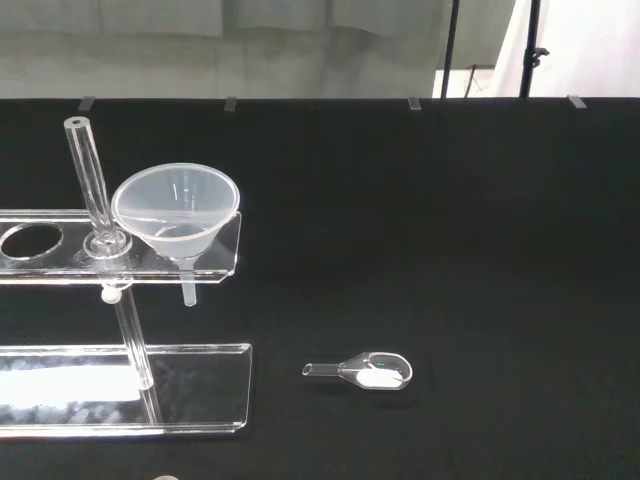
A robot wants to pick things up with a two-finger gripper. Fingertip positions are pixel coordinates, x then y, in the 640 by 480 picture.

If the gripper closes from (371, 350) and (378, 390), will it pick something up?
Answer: Yes

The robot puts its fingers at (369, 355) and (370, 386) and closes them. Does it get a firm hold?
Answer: Yes

